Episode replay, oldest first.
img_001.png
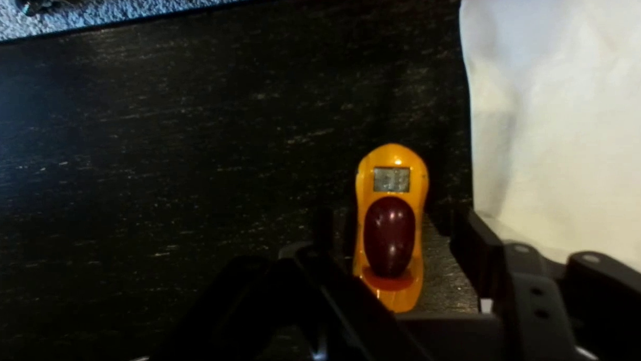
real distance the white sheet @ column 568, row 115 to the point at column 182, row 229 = 18.1 cm
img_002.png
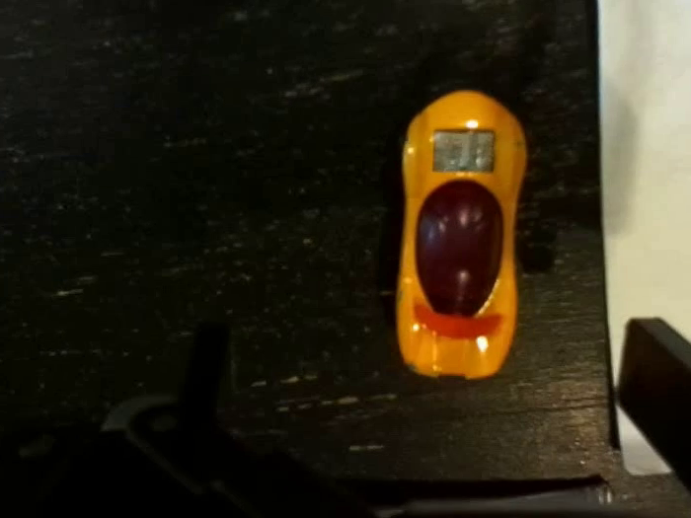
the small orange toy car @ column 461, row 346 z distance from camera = 18.1 cm
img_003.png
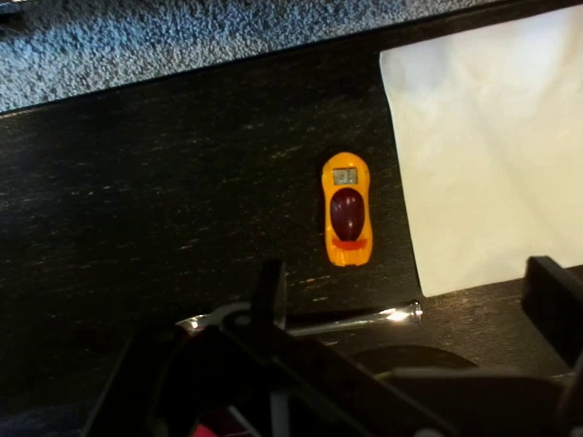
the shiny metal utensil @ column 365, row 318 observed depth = 31.5 cm
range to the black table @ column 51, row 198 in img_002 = 20.3 cm
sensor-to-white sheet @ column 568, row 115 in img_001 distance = 16.0 cm
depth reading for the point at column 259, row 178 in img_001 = 18.0 cm
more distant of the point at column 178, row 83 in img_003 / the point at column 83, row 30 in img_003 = the point at column 83, row 30 in img_003
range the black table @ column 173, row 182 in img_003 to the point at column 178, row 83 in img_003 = 6.3 cm
